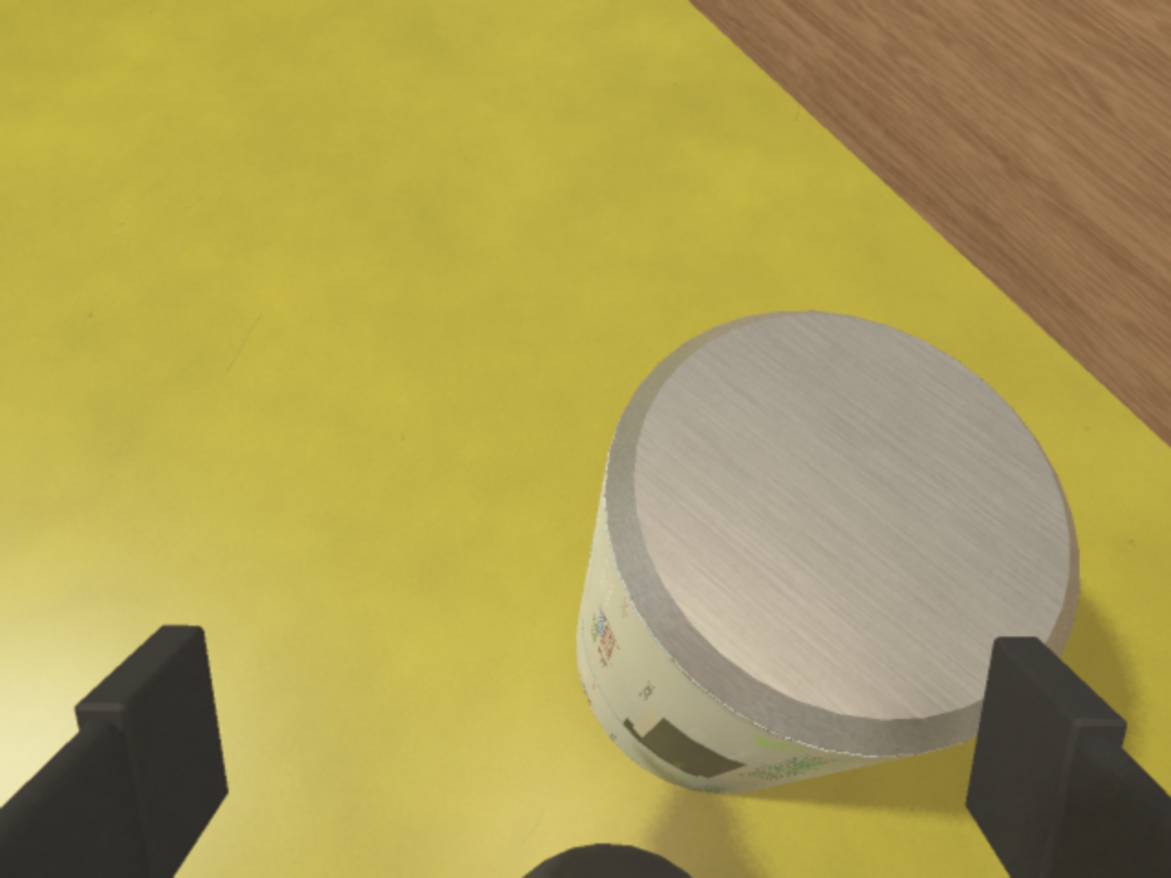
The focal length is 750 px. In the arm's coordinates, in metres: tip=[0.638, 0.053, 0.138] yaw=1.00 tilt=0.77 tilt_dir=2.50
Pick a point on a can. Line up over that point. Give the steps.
Can: at (813, 553)
Where the gripper would land if lowered vertically: (566, 777)
Gap right in the image ≈ 0.031 m
Gap up in the image ≈ 0.024 m
Image right, in the arm's axes = (cos(yaw), sin(yaw)) = (cos(1.00), sin(1.00)) = (0.540, 0.841)
Image up, in the arm's axes = (-sin(yaw), cos(yaw)) = (-0.841, 0.540)
Move = gap right × image right + gap up × image up = 0.031 × (0.540, 0.841) + 0.024 × (-0.841, 0.540) = (-0.003, 0.039) m
New position = tip + move = (0.638, 0.053) + (-0.003, 0.039) = (0.635, 0.092) m
Length of the move = √((-0.003)² + 0.039²) = 0.039 m
Lined up to begin with (within 0.02 m)? 0.039 ≥ 0.02, so no
